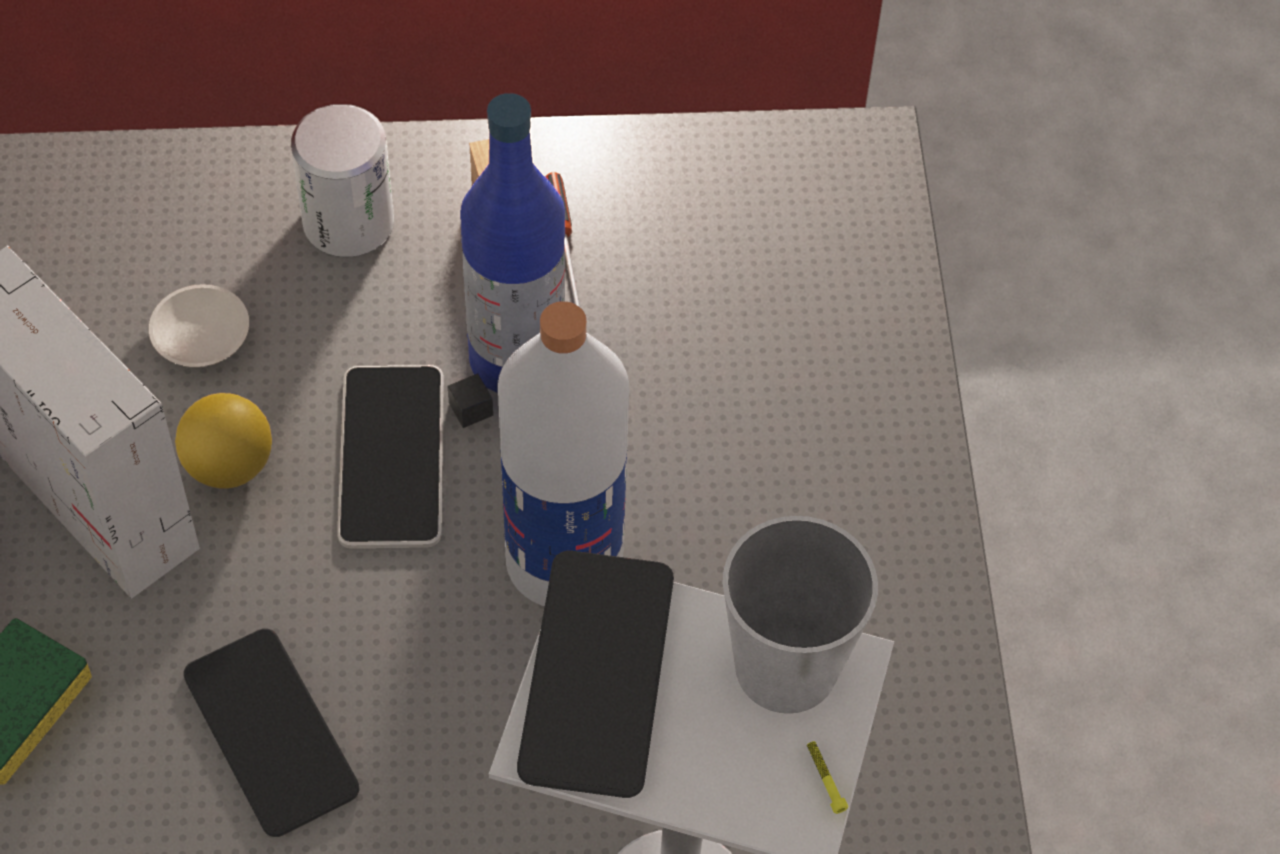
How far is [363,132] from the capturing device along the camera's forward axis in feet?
6.17

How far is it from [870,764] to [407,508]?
0.40 meters

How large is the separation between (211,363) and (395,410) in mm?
148

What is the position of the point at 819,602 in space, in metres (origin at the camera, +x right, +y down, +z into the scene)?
(0.104, 0.102, 1.401)

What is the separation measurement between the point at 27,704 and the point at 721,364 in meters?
0.59

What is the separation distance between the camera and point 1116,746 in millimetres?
2594

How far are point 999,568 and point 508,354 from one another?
40.53 inches

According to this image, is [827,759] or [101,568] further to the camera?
[101,568]

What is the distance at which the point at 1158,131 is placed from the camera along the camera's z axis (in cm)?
305.2

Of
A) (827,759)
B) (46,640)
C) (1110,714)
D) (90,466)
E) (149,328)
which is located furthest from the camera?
(1110,714)

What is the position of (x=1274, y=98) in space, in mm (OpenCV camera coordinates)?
(812, -420, 3086)

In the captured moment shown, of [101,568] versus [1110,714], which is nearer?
[101,568]

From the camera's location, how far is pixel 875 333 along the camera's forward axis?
192.5 centimetres

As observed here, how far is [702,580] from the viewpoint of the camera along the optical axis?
1.80 m

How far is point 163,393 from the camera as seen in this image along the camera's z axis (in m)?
1.88

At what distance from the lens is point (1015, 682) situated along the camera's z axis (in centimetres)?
263.2

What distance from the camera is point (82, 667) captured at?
1.72m
